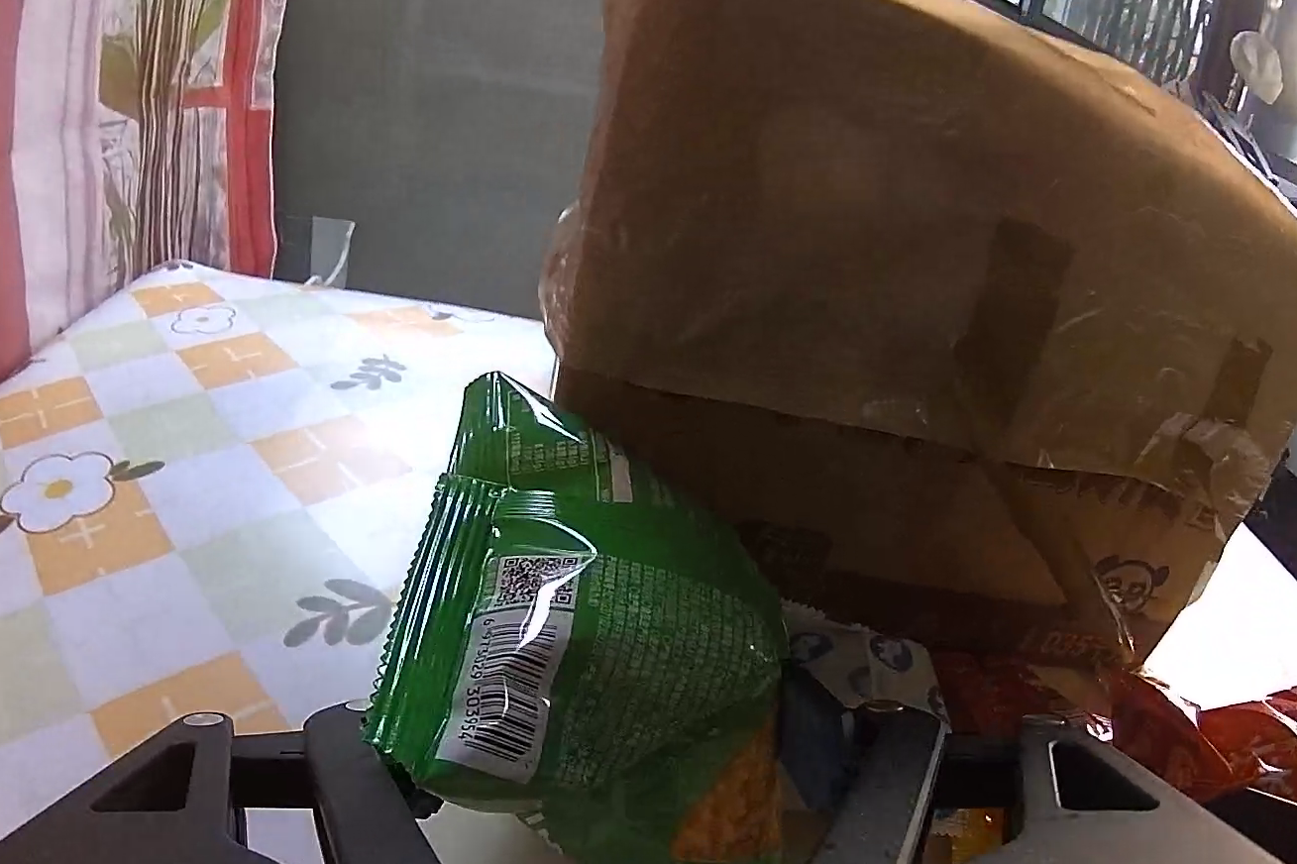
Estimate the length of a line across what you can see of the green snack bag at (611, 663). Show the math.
Physical size ≈ 6.7 cm
Opposite edges: (553, 844), (668, 486)
Size in pixels = sqrt((668 - 553)^2 + (844 - 486)^2) = 376 px
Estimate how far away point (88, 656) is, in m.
0.187
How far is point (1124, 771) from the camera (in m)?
0.074
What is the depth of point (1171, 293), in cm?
17.7
